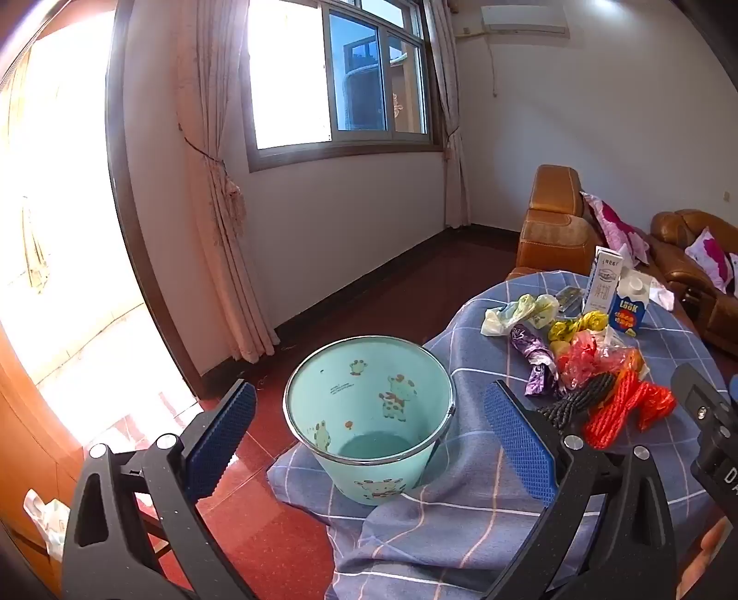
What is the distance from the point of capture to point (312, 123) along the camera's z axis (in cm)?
126.2

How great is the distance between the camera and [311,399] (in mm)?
414

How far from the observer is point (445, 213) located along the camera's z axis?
2553 mm

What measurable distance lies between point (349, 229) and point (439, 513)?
1527 millimetres

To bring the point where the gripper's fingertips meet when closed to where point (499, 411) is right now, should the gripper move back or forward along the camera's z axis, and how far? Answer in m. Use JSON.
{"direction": "back", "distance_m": 0.036}

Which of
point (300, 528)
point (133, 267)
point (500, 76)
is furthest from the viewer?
point (500, 76)

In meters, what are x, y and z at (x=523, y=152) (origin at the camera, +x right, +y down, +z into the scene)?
(1.413, -1.376, 2.059)

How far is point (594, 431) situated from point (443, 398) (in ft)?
0.685

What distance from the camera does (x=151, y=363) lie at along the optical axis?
129.4cm

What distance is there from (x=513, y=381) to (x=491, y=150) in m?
2.625

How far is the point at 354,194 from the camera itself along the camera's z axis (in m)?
1.559

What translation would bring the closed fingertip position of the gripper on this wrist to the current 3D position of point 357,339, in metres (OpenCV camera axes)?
(-0.019, 0.023, 0.318)

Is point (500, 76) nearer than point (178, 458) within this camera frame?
No

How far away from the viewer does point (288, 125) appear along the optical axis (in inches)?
45.74

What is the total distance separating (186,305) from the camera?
3.110 feet

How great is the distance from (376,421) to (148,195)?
3.283 ft

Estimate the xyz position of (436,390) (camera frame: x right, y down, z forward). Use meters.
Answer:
(0.097, 0.126, 0.389)

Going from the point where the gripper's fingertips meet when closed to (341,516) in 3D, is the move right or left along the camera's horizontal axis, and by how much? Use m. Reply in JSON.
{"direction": "left", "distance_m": 0.047}

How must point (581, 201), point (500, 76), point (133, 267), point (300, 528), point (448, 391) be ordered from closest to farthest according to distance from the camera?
point (448, 391) → point (300, 528) → point (133, 267) → point (581, 201) → point (500, 76)

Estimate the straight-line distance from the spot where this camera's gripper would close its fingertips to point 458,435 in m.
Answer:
0.220

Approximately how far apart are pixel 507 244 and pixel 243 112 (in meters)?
2.474

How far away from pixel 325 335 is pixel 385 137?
137.2 cm

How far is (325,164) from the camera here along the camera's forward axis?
133.3 centimetres

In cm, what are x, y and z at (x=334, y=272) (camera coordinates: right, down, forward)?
(-19.9, -17.6, 160.8)

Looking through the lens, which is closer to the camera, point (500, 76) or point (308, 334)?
point (308, 334)

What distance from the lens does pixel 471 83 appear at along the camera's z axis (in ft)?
6.503

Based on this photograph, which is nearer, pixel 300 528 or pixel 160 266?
pixel 300 528
